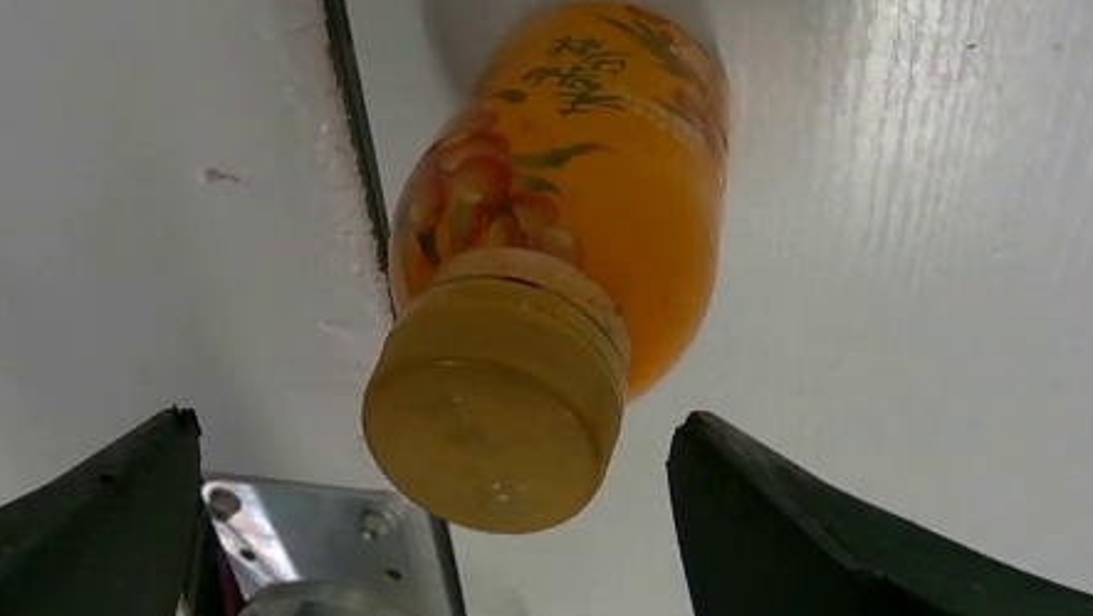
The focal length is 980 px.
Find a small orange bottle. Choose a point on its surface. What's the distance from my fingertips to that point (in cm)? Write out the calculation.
Where the fingertips would meet: at (432, 431), depth ≈ 14.9 cm
Small orange bottle: at (557, 221), depth ≈ 15.6 cm
Forward = object depth - fingertip depth = 15.6 - 14.9 = 0.7 cm
Right of the fingertips ≈ 2.0 cm
Down from the fingertips ≈ -3.2 cm
Straight-line distance = √(forward² + right² + down²) = √(0.7² + 2.0² + (-3.2)²) = 3.8 cm
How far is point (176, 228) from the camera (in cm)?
29.2
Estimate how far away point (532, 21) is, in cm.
22.2
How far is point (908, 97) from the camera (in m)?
0.21
